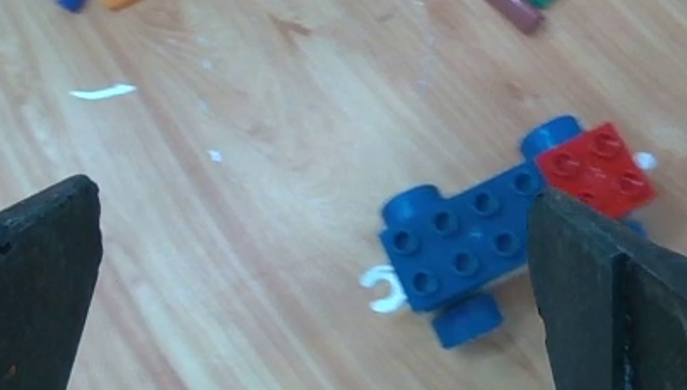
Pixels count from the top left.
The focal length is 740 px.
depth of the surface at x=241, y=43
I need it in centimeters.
Approximately 35.4 cm.
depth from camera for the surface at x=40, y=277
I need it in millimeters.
Approximately 121 mm.
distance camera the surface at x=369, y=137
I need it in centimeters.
Approximately 33.1 cm.
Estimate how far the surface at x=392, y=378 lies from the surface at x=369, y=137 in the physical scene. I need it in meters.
Approximately 0.103 m.
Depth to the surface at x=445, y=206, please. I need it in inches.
Approximately 10.6 in.
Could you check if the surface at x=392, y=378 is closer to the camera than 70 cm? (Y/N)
Y.
